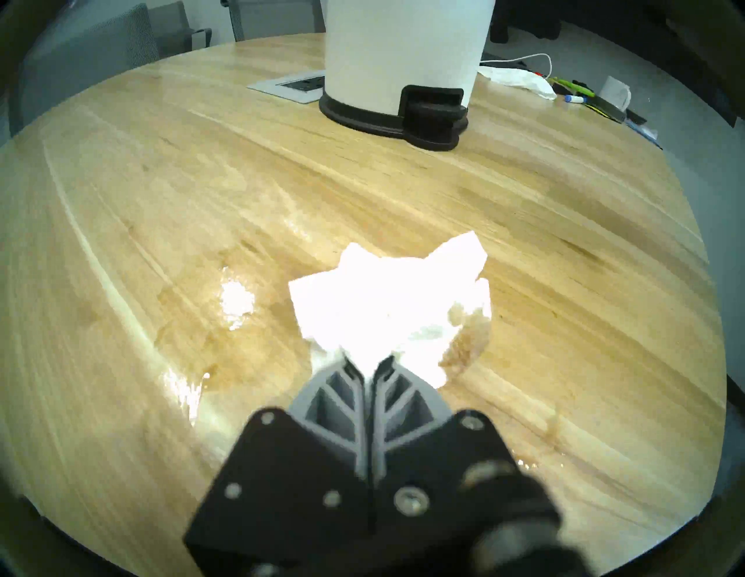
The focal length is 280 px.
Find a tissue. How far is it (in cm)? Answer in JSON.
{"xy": [422, 311], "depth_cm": 11.4}
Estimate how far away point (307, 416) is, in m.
0.078
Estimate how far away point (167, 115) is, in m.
0.285
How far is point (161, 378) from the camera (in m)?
0.107
